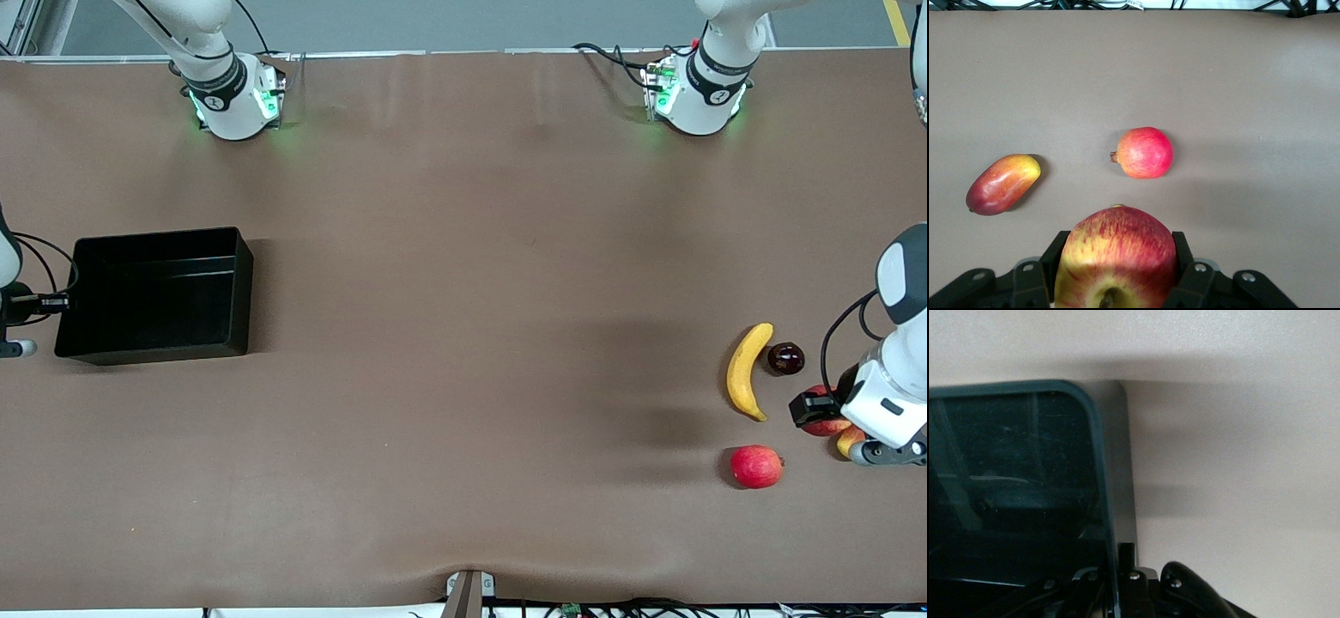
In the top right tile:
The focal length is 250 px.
1. how far away is the nub at <1114, 156> from the camera in this shot
(Unit: mm) Roughly is fine.
around 350 mm
2. How broad is the oval red-and-yellow mango at <1002, 183>? (Unit: mm) Roughly is fine.
around 62 mm
3. How long is the oval red-and-yellow mango at <1002, 183> in reality? (Unit: mm) Roughly is fine.
around 112 mm
